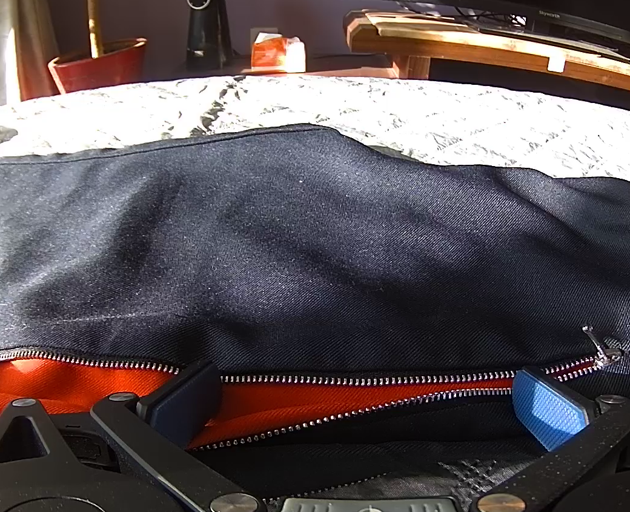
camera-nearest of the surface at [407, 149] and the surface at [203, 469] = surface at [203, 469]
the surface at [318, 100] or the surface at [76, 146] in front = surface at [76, 146]
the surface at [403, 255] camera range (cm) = 21
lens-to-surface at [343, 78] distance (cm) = 47
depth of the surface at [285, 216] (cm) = 24
